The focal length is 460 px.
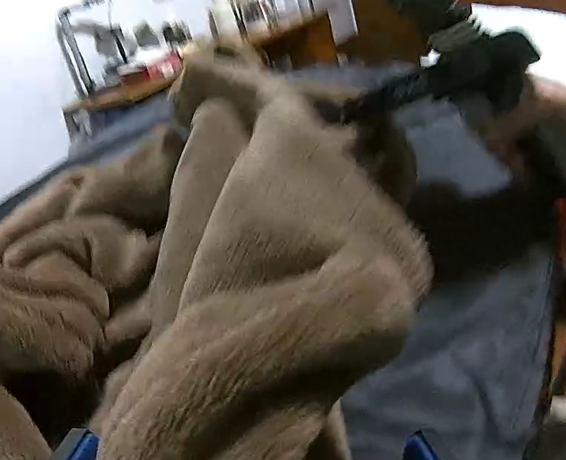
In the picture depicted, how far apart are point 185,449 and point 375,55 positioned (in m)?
3.952

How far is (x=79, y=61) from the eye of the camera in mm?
1799

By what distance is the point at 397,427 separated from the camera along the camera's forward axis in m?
0.218

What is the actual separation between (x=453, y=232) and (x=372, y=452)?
0.201m

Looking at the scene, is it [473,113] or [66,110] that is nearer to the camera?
[473,113]

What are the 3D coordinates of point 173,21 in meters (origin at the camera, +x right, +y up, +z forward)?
(-0.552, 1.134, 2.212)

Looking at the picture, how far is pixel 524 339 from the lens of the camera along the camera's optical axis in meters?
0.248

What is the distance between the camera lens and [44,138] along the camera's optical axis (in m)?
1.751

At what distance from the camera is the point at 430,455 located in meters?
0.090

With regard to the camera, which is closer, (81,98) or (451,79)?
(451,79)

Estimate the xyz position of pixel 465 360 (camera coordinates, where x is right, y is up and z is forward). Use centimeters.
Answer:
(10.8, -7.3, 24.4)

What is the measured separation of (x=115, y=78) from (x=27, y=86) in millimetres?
416

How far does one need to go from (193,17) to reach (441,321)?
2479 mm

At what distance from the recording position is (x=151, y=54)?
6.345ft

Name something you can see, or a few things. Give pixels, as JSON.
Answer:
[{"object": "brown fleece garment", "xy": [217, 326]}]

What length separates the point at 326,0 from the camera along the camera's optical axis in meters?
3.386

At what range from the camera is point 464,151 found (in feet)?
1.515

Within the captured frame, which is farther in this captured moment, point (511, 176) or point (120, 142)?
point (120, 142)
